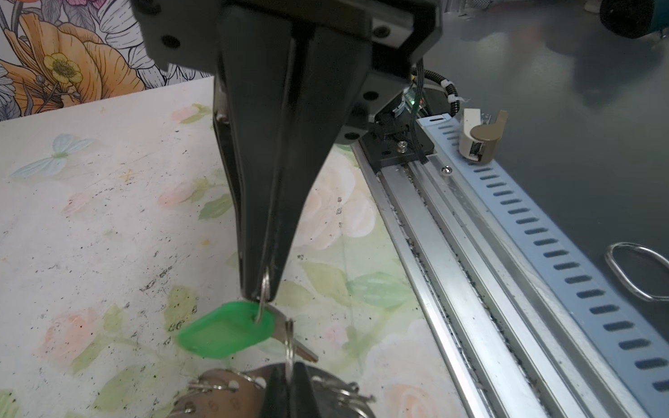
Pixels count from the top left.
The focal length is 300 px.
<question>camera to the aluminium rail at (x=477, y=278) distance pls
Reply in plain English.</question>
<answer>The aluminium rail at (x=477, y=278) appears at a camera distance of 255 millimeters.</answer>
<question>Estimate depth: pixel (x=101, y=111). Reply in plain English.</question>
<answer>Seen from the camera, pixel (x=101, y=111) lies at a depth of 478 millimeters.</answer>
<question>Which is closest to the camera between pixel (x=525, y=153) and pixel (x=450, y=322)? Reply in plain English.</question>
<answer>When pixel (x=525, y=153) and pixel (x=450, y=322) are compared by distance to the camera, the closer is pixel (x=450, y=322).</answer>
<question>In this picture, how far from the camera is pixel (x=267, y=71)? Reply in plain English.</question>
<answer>From the viewpoint of this photo, pixel (x=267, y=71) is 84 millimeters away.</answer>
